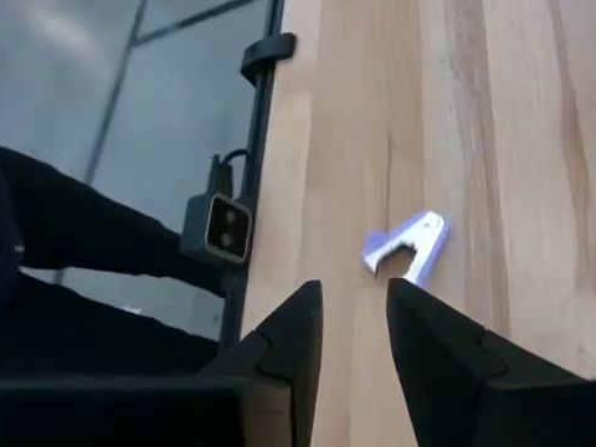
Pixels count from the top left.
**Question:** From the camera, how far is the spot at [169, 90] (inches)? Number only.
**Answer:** 74.9

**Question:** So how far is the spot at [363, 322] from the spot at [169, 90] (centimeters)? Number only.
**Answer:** 189.4

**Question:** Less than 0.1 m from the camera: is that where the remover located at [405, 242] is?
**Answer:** No

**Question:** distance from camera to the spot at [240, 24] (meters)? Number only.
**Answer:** 1.809

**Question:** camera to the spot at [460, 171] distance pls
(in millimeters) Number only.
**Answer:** 262

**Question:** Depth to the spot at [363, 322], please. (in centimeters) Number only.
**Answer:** 26.2

